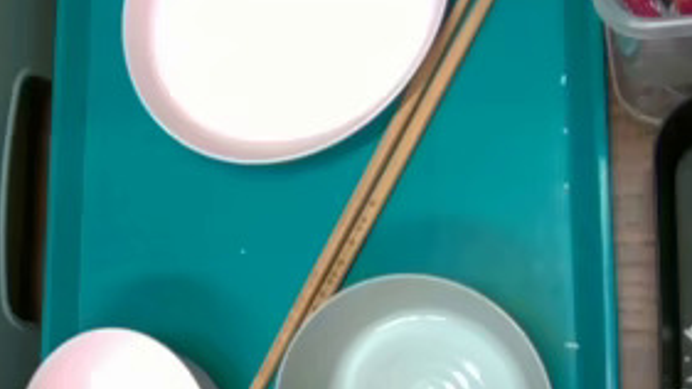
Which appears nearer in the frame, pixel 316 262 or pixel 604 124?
pixel 604 124

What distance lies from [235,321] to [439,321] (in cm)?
11.0

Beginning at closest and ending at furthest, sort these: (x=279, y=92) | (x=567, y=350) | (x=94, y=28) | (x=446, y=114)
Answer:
1. (x=567, y=350)
2. (x=446, y=114)
3. (x=279, y=92)
4. (x=94, y=28)

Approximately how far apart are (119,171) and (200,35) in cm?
9.1

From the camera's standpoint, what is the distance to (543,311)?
0.374m

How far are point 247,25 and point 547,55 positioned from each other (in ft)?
0.529

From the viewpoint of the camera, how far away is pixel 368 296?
36.7 cm

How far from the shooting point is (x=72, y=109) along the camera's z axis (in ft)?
1.552

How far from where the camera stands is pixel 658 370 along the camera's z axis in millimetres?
354

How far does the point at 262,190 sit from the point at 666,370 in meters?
0.210

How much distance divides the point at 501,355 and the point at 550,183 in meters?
0.083

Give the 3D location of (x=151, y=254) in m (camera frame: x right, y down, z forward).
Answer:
(-0.111, 0.034, 0.444)

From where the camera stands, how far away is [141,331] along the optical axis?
1.429ft

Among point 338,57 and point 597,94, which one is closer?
point 597,94

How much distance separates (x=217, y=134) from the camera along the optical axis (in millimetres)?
440

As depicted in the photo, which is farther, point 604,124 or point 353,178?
point 353,178

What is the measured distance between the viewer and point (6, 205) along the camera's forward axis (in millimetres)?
443

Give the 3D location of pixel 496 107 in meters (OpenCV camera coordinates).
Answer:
(0.070, -0.041, 0.401)

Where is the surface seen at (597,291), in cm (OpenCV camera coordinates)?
(10.9, 4.4, 36.6)

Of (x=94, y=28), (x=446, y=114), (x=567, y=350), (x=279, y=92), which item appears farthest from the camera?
(x=94, y=28)

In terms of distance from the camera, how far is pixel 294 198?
0.423m

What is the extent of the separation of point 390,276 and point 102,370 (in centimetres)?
17.0

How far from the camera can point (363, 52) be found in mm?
425
